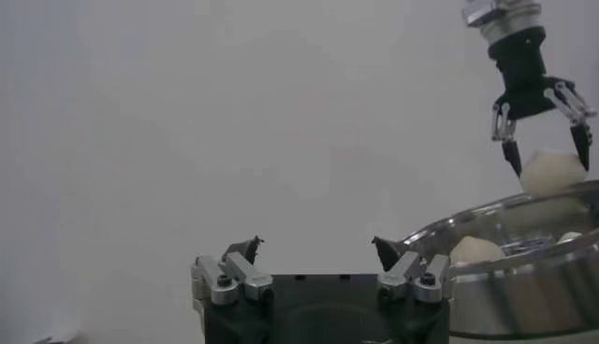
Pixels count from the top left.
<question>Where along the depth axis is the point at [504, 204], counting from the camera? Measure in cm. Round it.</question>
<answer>48</answer>
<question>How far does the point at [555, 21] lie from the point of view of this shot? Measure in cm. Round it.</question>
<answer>77</answer>
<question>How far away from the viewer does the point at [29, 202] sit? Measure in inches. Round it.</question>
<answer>24</answer>
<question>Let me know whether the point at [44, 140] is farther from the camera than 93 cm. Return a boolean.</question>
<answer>False</answer>
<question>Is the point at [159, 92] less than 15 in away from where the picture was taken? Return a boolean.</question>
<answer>False</answer>
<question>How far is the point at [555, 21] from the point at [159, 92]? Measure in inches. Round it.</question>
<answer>38</answer>
